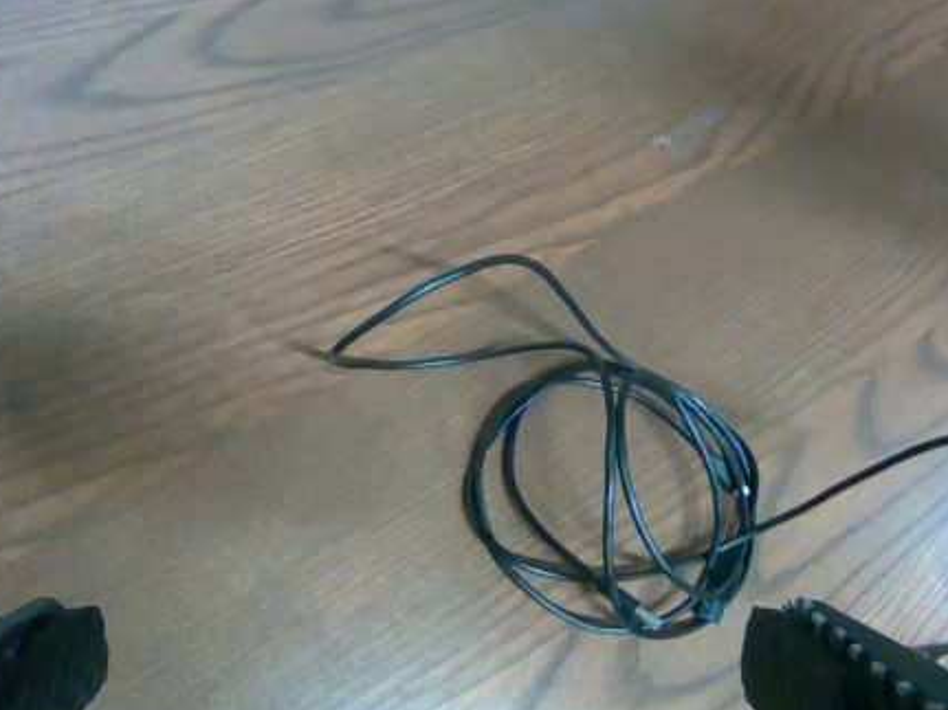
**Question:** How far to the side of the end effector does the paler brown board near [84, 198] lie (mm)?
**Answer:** left by 202

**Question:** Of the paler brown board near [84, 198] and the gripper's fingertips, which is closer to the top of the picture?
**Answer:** the paler brown board near [84, 198]

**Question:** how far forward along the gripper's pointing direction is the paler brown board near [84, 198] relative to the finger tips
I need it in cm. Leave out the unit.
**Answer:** 35.0

